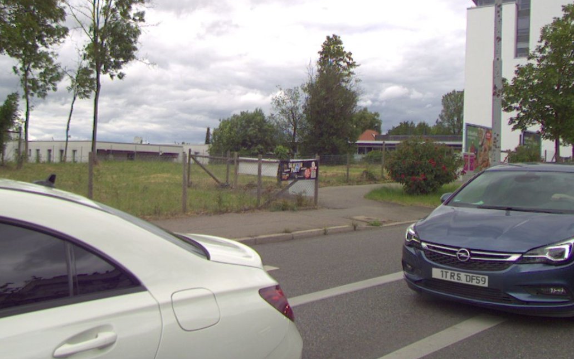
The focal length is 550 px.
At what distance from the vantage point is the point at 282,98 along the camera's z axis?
62.3 meters

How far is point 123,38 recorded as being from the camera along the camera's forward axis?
30.2m

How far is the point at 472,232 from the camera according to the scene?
5.65m

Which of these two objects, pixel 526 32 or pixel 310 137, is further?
pixel 526 32

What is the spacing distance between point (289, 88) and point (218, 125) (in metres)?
9.71

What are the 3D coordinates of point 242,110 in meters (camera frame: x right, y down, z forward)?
(-4.61, -6.79, 56.41)

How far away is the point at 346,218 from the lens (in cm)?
1286

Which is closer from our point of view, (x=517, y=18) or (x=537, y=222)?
(x=537, y=222)

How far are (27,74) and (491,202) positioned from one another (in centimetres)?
3724

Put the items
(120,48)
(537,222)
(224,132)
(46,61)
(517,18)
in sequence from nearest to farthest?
(537,222)
(120,48)
(46,61)
(224,132)
(517,18)

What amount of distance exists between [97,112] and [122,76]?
2.70 metres

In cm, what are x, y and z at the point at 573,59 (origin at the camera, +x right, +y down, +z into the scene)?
(1436, -589, 3026)

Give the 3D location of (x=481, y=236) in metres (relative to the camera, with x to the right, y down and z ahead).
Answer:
(1.78, 0.51, 5.53)

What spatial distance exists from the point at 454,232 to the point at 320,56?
6273 cm

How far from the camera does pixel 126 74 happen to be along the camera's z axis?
103 feet

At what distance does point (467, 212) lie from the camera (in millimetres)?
6084

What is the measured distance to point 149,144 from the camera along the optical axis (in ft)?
206

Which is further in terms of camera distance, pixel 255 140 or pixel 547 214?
pixel 255 140

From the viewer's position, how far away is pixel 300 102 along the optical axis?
197 feet

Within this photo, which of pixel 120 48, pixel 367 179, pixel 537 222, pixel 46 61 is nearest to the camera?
pixel 537 222

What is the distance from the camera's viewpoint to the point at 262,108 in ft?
189

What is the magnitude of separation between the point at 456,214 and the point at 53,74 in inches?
1434

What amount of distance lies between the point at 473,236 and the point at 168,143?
246ft
